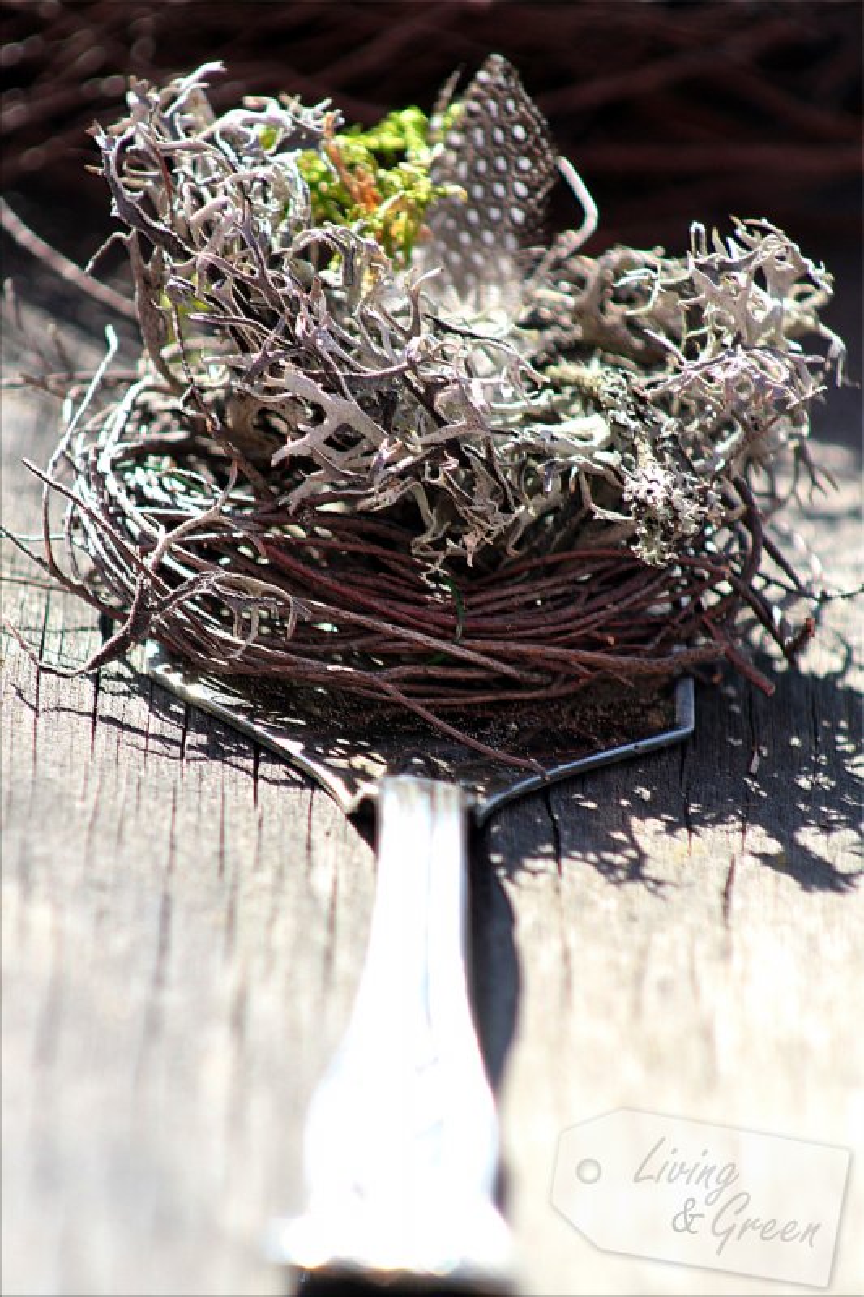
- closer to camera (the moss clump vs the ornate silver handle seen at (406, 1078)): ornate silver handle
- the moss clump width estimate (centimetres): 2
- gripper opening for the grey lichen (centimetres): 9
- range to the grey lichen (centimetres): 24
